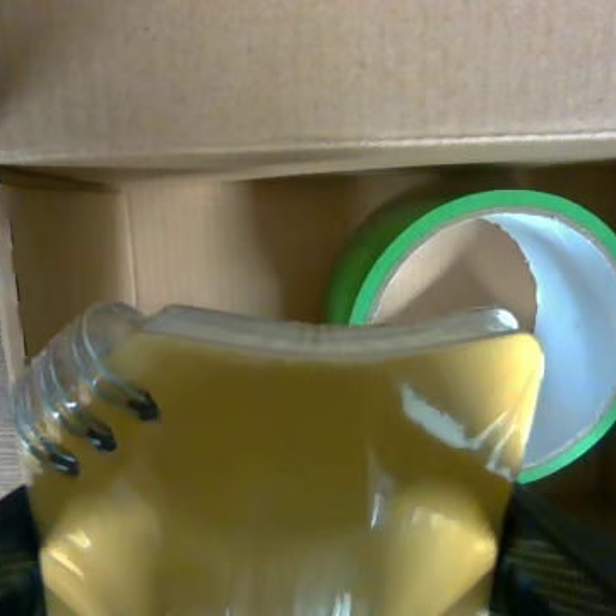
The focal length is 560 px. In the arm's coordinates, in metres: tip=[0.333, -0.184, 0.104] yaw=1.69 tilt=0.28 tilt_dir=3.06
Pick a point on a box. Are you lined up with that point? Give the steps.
Box: pixel (194, 134)
Where the gripper would land: (270, 505)
Gap right in the image: about -0.014 m
Gap up in the image: about 0.062 m
Image right, in the arm's axes = (cos(yaw), sin(yaw)) = (cos(1.69), sin(1.69)) = (-0.119, 0.993)
Image up, in the arm's axes = (-sin(yaw), cos(yaw)) = (-0.993, -0.119)
Move = gap right * image right + gap up * image up = -0.014 * (-0.119, 0.993) + 0.062 * (-0.993, -0.119) = (-0.060, -0.021) m
Target = tip + move = (0.333, -0.184) + (-0.060, -0.021) = (0.273, -0.205) m
Distance to move = sqrt((-0.060)^2 + (-0.021)^2) = 0.064 m
Lined up (within 0.02 m)? 0.064 >= 0.02, so no
